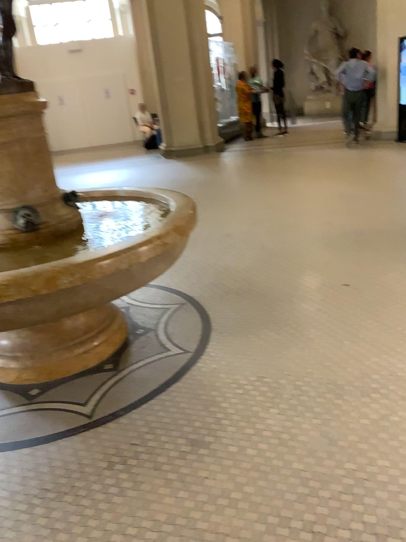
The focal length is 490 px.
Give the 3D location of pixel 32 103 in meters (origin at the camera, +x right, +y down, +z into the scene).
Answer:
(-0.88, -0.86, 2.55)

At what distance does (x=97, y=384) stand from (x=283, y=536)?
134 centimetres

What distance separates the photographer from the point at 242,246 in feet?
14.8

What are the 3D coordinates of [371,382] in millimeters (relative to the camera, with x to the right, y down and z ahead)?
(817, 539, 2372)

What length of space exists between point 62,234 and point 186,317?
3.29 ft

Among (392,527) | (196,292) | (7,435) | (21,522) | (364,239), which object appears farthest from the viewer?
(364,239)

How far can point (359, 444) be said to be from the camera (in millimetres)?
1994

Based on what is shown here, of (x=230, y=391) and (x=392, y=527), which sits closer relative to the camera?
(x=392, y=527)

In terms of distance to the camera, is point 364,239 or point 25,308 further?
point 364,239

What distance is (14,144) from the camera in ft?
8.32

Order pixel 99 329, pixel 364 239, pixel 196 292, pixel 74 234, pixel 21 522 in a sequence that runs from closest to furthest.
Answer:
1. pixel 21 522
2. pixel 74 234
3. pixel 99 329
4. pixel 196 292
5. pixel 364 239

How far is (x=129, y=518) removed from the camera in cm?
179

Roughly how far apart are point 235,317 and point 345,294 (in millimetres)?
783

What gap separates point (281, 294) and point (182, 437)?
1538 mm

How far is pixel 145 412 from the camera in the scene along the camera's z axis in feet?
7.77

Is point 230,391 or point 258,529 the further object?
point 230,391

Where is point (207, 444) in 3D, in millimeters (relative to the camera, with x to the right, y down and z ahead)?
(21, 744, 2104)

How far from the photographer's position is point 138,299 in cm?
355

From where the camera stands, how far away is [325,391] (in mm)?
2348

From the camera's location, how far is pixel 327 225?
4.83 metres

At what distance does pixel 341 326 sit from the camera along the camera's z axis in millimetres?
2912

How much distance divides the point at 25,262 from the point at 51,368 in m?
0.61

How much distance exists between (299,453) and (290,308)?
134 centimetres
